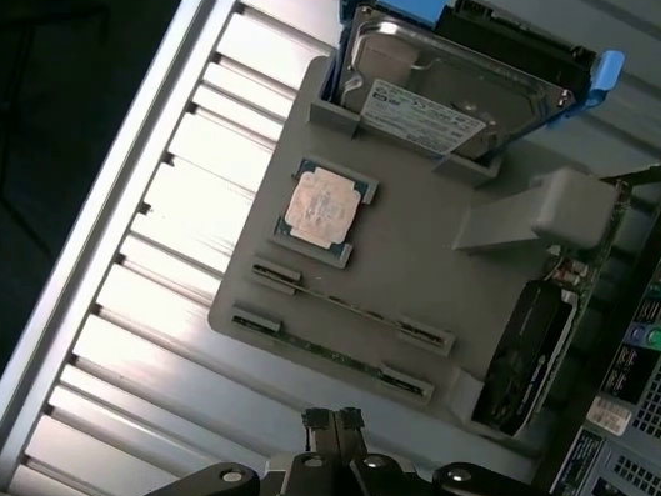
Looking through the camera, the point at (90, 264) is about 343 mm away.
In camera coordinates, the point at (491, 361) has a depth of 325 mm.
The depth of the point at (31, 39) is 1124 mm.
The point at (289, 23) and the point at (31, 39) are 1066 mm apart.
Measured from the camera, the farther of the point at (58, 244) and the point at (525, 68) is the point at (58, 244).
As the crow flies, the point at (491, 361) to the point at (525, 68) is 192 mm.
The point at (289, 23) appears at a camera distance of 358 mm.
